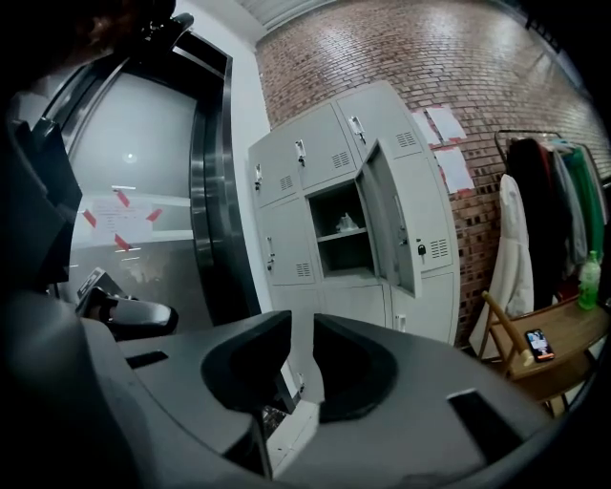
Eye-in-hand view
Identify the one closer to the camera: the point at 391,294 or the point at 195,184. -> point at 391,294
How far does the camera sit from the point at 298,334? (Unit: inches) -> 29.5
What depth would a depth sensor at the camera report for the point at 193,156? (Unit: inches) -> 28.2
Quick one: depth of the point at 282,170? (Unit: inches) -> 28.2
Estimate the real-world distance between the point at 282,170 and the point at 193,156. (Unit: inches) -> 24.8
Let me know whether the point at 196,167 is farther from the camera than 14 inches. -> Yes.
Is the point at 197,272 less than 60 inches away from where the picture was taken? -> Yes.
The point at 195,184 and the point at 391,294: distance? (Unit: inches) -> 46.9
